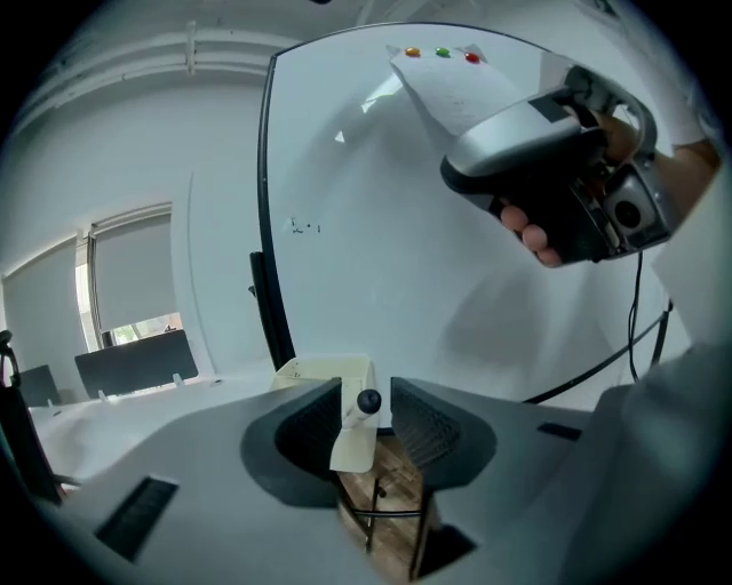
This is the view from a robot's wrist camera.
What distance separates the point at [509, 269] from the camera?
(1) 0.30 m (2) 0.70 m (3) 0.19 m (4) 0.46 m
3
Measure how far the point at [265, 281] and the point at [345, 317] are from each other.
(1) 0.09 m (2) 0.21 m (3) 0.13 m
3
Please compute the straight-line distance between the point at [361, 336] and the point at [420, 263].
(1) 0.13 m (2) 0.47 m (3) 0.24 m
1
Give me the depth of the point at [281, 275].
(1) 0.24 m (2) 0.02 m (3) 0.11 m (4) 0.05 m
1
